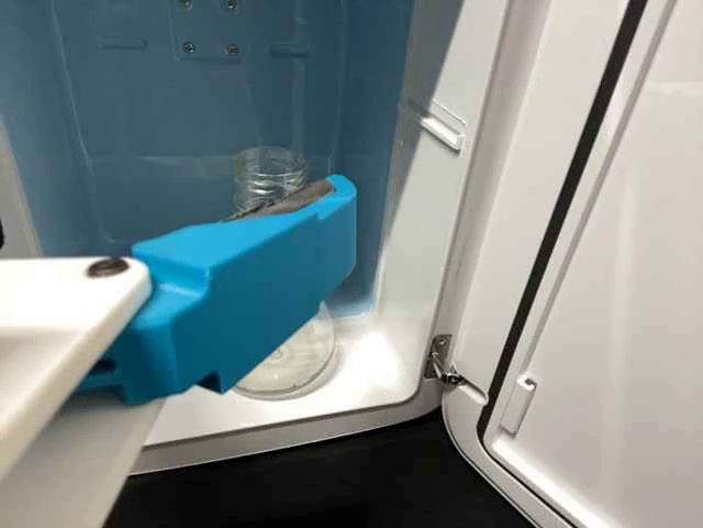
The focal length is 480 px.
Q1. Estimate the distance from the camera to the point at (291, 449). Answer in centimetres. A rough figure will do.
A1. 29

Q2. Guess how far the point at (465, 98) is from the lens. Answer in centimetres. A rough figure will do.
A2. 21

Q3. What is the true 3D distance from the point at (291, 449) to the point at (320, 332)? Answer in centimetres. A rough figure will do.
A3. 8

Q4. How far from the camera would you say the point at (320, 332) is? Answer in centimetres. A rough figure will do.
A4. 33

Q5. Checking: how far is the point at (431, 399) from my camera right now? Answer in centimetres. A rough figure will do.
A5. 30

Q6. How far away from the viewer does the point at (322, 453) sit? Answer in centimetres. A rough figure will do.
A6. 29

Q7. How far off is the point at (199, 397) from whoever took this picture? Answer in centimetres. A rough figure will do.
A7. 28

